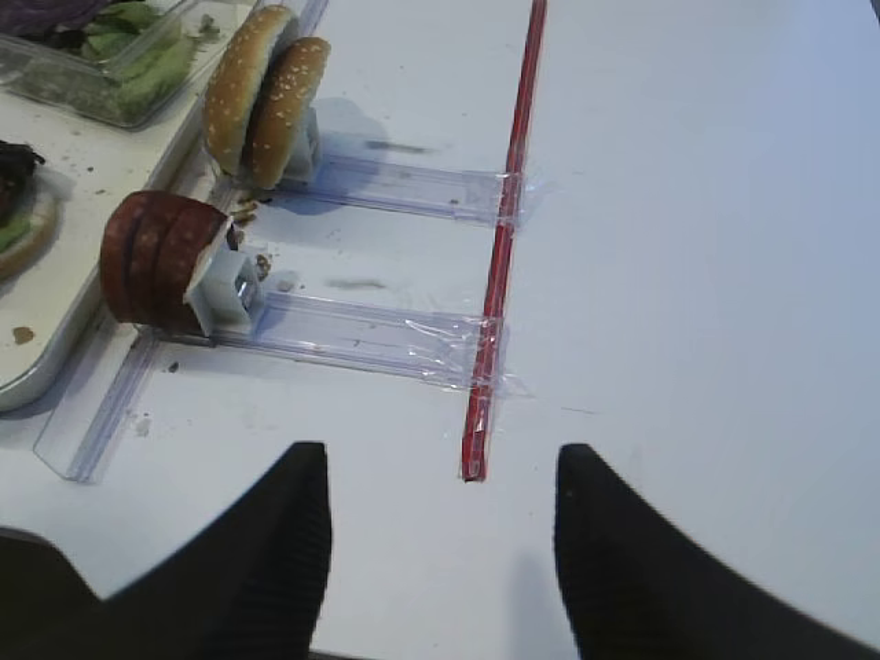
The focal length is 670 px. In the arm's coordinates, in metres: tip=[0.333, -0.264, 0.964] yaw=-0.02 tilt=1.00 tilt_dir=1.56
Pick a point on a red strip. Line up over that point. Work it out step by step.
Red strip: at (475, 436)
Spot straight below the gripper: (446, 653)
Gap right in the picture ≈ 0.014 m
Gap up in the picture ≈ 0.089 m
Picture right, in the arm's axes = (cos(yaw), sin(yaw)) = (cos(-0.02), sin(-0.02)) = (1.000, -0.020)
Picture up, in the arm's axes = (-sin(yaw), cos(yaw)) = (0.020, 1.000)
Move = gap right × picture right + gap up × picture up = 0.014 × (1.000, -0.020) + 0.089 × (0.020, 1.000) = (0.016, 0.089) m
Target = tip + move = (0.333, -0.264) + (0.016, 0.089) = (0.349, -0.175) m
Length of the move = √(0.016² + 0.089²) = 0.090 m
Lined up before the move (within 0.02 m)? 0.090 ≥ 0.02, so no
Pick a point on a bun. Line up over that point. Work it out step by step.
Bun: at (279, 117)
Spot straight below the gripper: (446, 653)
Gap right in the picture ≈ -0.079 m
Gap up in the picture ≈ 0.222 m
Picture right, in the arm's axes = (cos(yaw), sin(yaw)) = (cos(-0.02), sin(-0.02)) = (1.000, -0.020)
Picture up, in the arm's axes = (-sin(yaw), cos(yaw)) = (0.020, 1.000)
Move = gap right × picture right + gap up × picture up = -0.079 × (1.000, -0.020) + 0.222 × (0.020, 1.000) = (-0.075, 0.224) m
Target = tip + move = (0.333, -0.264) + (-0.075, 0.224) = (0.258, -0.040) m
Length of the move = √((-0.075)² + 0.224²) = 0.236 m
Lined up before the move (within 0.02 m)? 0.236 ≥ 0.02, so no
